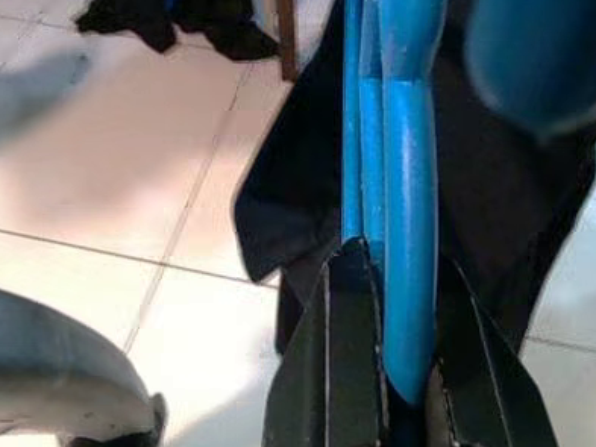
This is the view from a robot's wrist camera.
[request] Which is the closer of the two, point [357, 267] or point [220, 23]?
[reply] Point [357, 267]
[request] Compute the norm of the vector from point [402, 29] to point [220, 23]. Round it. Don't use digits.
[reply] One hundred twenty-six centimetres
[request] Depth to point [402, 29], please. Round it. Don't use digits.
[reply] Six centimetres
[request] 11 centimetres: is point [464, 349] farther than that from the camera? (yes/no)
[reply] No
